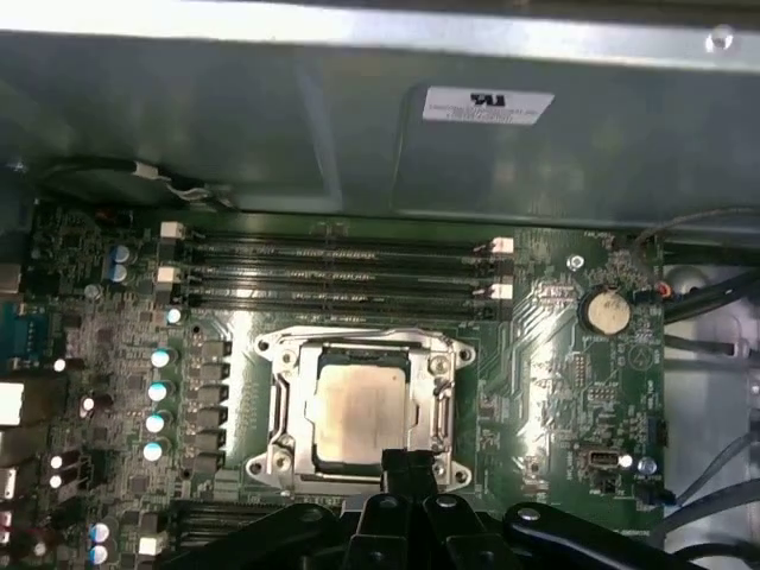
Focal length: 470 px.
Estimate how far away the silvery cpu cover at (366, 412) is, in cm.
21.2
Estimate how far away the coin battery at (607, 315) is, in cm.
22.1
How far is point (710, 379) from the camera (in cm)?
23.6
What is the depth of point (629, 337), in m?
0.224
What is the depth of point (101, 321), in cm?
21.9
